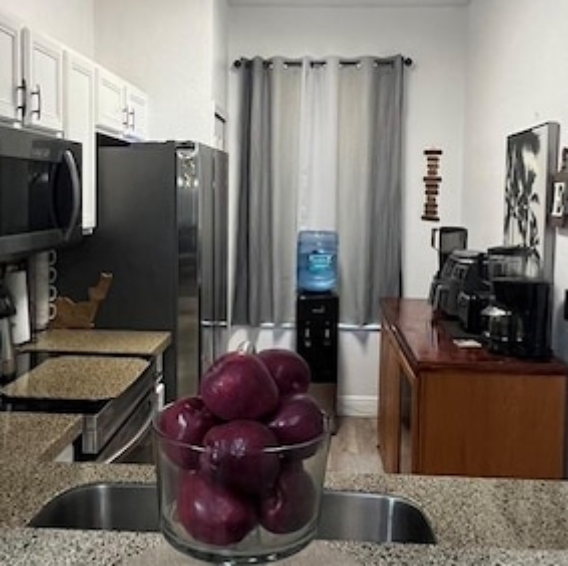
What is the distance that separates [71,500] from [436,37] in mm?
3901

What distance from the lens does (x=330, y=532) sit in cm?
147

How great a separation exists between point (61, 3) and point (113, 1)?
563 mm

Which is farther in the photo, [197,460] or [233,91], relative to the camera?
[233,91]

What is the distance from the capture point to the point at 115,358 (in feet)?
8.33

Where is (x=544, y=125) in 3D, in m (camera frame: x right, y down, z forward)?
(1.08, -0.66, 2.79)

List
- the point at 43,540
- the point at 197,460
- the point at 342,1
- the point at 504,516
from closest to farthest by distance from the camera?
1. the point at 197,460
2. the point at 43,540
3. the point at 504,516
4. the point at 342,1

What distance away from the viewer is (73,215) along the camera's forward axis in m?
2.36

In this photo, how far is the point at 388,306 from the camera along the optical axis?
4100mm

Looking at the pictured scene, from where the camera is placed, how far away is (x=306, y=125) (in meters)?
4.48

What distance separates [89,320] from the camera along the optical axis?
3.00 m

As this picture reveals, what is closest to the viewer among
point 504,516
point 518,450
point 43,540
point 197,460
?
point 197,460

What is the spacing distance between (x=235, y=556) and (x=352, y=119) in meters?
4.00

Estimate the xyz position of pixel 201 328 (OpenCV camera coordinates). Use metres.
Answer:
(-0.40, 0.21, 3.33)

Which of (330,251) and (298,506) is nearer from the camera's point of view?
(298,506)

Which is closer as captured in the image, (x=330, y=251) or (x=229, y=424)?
(x=229, y=424)

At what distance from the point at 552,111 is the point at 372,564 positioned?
2.32 m

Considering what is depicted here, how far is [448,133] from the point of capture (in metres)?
4.49

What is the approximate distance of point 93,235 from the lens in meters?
2.98

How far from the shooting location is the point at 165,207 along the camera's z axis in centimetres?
293

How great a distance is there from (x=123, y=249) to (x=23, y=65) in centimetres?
105

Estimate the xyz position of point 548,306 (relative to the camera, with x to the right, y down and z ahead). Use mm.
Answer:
(1025, 81, 2658)

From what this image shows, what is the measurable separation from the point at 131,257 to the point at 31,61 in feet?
3.42
